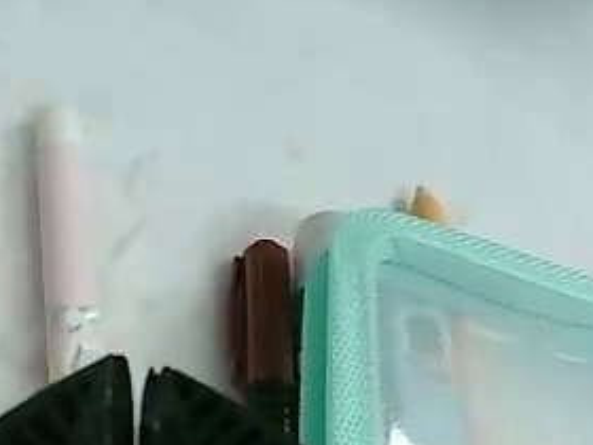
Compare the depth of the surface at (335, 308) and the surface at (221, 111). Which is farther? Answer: the surface at (221, 111)
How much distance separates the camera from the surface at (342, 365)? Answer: 20 cm
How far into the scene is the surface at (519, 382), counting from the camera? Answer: 27 cm
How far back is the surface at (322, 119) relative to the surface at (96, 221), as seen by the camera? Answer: 6 cm
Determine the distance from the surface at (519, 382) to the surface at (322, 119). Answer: 10 cm
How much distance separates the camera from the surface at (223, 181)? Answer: 26 cm
